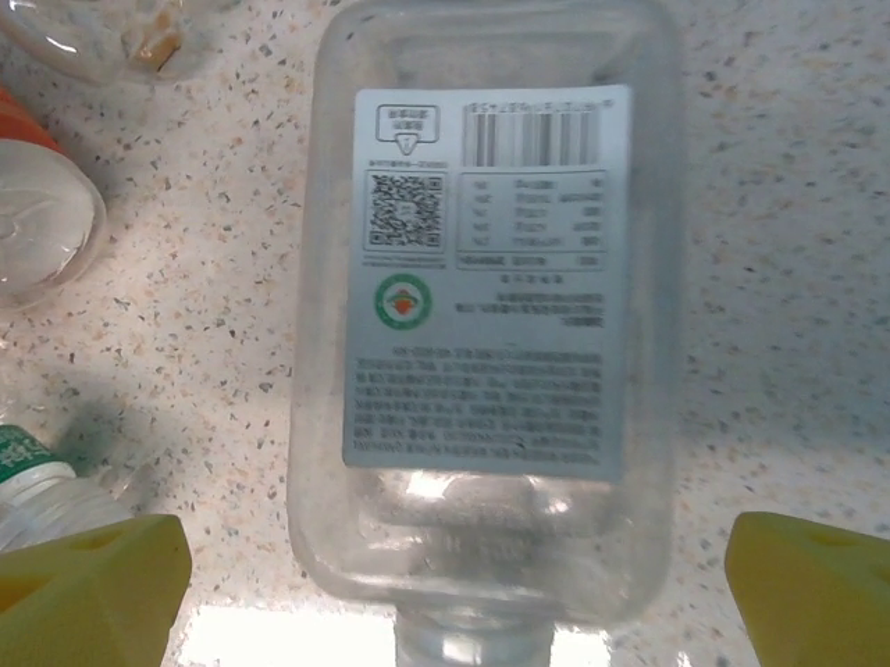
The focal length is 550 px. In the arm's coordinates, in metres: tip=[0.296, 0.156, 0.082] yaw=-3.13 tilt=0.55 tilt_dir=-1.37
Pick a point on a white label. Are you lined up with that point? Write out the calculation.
White label: at (487, 327)
Where the gripper would land: (481, 471)
Offset right in the picture ≈ 0.004 m
Offset up in the picture ≈ 0.039 m
Picture right, in the arm's axes = (cos(yaw), sin(yaw)) = (cos(-3.13), sin(-3.13)) = (-1.000, -0.012)
Picture up, in the arm's axes = (-sin(yaw), cos(yaw)) = (0.012, -1.000)
Move = offset right * picture right + offset up * picture up = 0.004 * (-1.000, -0.012) + 0.039 * (0.012, -1.000) = (-0.004, -0.039) m
Goal = tip + move = (0.296, 0.156) + (-0.004, -0.039) = (0.292, 0.117) m
Length of the move = sqrt((-0.004)^2 + (-0.039)^2) = 0.039 m
Lined up (within 0.02 m)? 0.039 >= 0.02, so no
